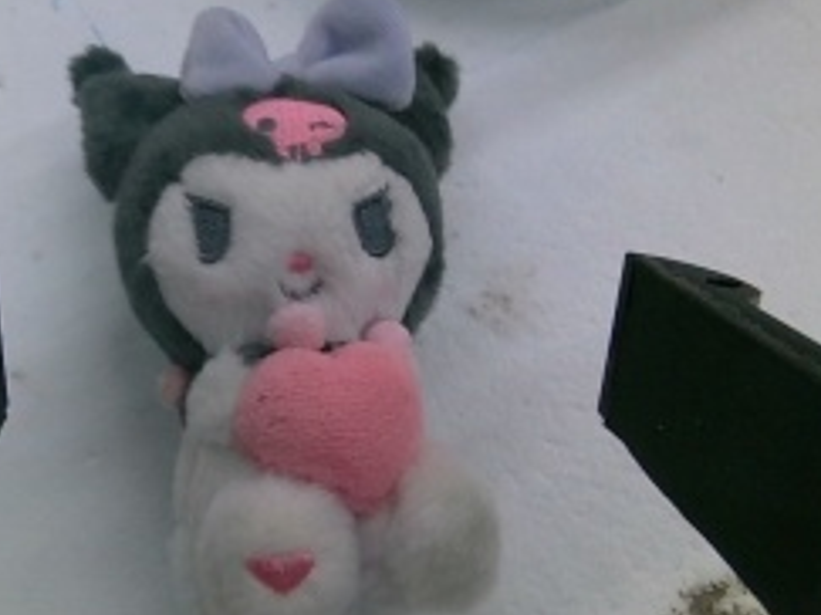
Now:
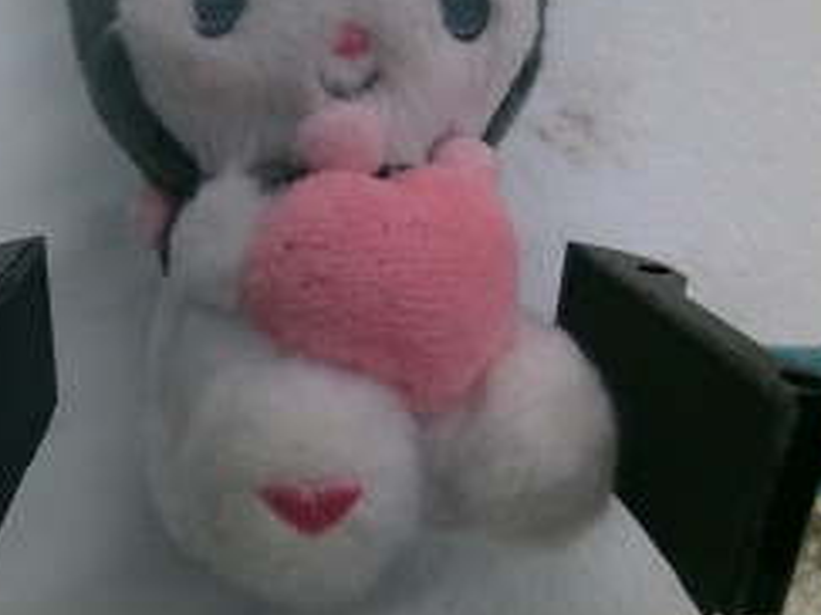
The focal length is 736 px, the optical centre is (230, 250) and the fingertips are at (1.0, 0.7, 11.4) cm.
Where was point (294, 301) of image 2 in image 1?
[265, 435]
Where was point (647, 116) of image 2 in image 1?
[551, 294]
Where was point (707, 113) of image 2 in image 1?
[597, 290]
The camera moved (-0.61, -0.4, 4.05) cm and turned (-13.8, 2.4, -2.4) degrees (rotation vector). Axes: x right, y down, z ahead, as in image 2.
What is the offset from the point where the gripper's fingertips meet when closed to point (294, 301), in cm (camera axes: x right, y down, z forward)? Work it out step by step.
In image 1: (265, 435)
Lens distortion: small
Without the rotation = (265, 435) rotated by (13.8, -2.4, 2.4) degrees = (230, 255)
Shift in x = 230 - 294 = -64 px
Pixels from centre = 230 - 230 = 0 px
Depth = (focal length · move right - pixels from centre · move ahead) / shift = (736 · (-0.61) - 0 · 4.05) / (-64) = (-448.96 - 0) / (-64) = -448.96 / (-64) = 7.0 cm
Right of the camera = (x - centre x) · depth / focal length = (294 - 230) · 7.0 / 736 = 0.6 cm
Down from the camera = (y - centre y) · depth / focal length = (301 - 250) · 7.0 / 736 = 0.5 cm
Offset = (right, down, depth) - fingertips = (0.6, 0.5, 7.0) - (1.0, 0.7, 11.4) = (-0.4, -0.2, -4.4) cm
Between the fingers? maybe
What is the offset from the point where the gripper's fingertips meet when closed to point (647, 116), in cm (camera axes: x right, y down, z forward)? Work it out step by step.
In image 1: (551, 294)
Lens distortion: small
Without the rotation = (551, 294) rotated by (13.8, -2.4, 2.4) degrees = (520, 129)
Shift in x = 520 - 647 = -127 px
Pixels from centre = 520 - 230 = 290 px
Depth = (focal length · move right - pixels from centre · move ahead) / shift = (736 · (-0.61) - 290 · 4.05) / (-127) = (-448.96 - 1174.5) / (-127) = -1623.46 / (-127) = 12.8 cm
Right of the camera = (x - centre x) · depth / focal length = (647 - 230) · 12.8 / 736 = 7.3 cm
Down from the camera = (y - centre y) · depth / focal length = (116 - 250) · 12.8 / 736 = -2.3 cm
Offset = (right, down, depth) - fingertips = (7.3, -2.3, 12.8) - (1.0, 0.7, 11.4) = (6.3, -3.0, 1.4) cm
Between the fingers? no
